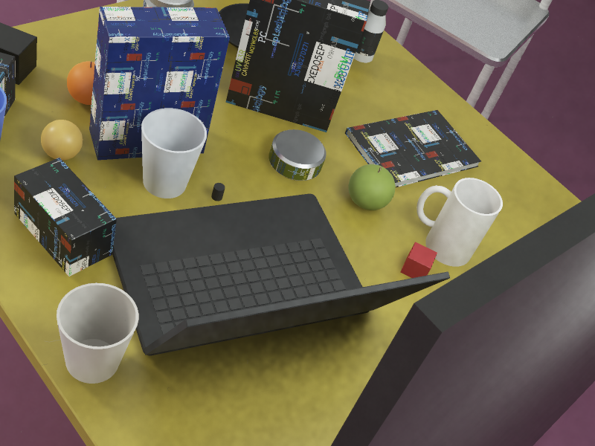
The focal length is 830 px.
The distance from the box at (64, 215) to the ball at (62, 140) is 6.4 inches.
The distance from the laptop at (241, 272) to the mug at (459, 221) is 12.4 inches.
The distance from the spot at pixel (320, 192) to the spot at pixel (457, 161) is 10.2 inches.
The distance from the spot at pixel (147, 401) to the spot at pixel (226, 23) is 30.1 inches.
The distance from the spot at pixel (312, 268) to the spot at pixel (112, 85) is 14.4 inches.
When the box at (64, 215) and the spot at pixel (226, 23) are compared by distance to the camera, the closer is the box at (64, 215).
Measured from the camera, the farther of the spot at pixel (147, 401) and the mug at (459, 221) is the mug at (459, 221).
The image puts the laptop at (241, 272) at a depth of 43.8 inches.
